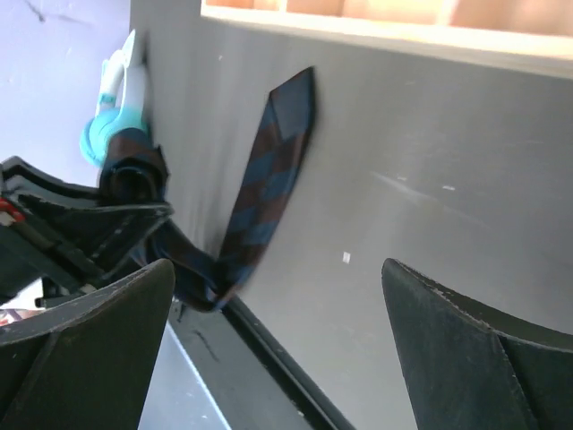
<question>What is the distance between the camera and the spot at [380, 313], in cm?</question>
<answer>Somewhere near 23.6 centimetres.</answer>
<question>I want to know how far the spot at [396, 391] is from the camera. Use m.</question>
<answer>Around 0.232 metres.</answer>
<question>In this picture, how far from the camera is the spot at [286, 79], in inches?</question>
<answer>I'd estimate 11.3 inches.</answer>
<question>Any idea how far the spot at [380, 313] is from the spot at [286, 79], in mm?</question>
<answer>Approximately 196 millimetres.</answer>
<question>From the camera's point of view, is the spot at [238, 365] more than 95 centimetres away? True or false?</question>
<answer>False.</answer>
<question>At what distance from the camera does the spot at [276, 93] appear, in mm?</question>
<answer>Maybe 297 millimetres.</answer>
